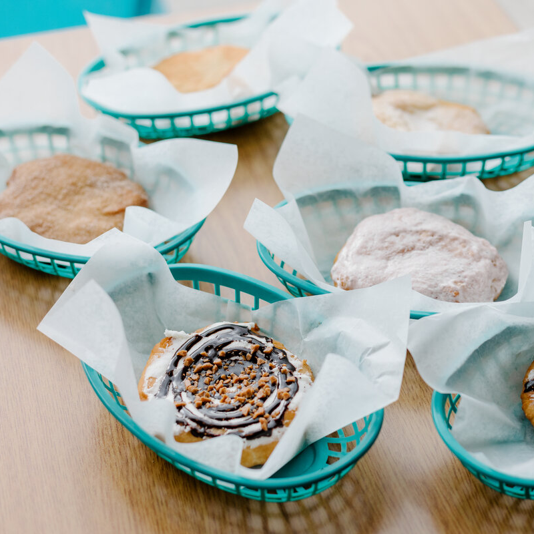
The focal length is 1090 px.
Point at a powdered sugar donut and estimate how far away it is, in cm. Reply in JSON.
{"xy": [420, 257], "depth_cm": 79.5}
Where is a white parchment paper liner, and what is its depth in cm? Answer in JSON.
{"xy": [304, 326], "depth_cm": 72.1}
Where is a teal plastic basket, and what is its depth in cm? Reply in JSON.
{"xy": [347, 213], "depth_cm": 85.5}
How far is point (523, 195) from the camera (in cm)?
83.5
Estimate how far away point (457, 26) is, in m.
1.145
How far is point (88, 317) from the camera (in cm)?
64.2
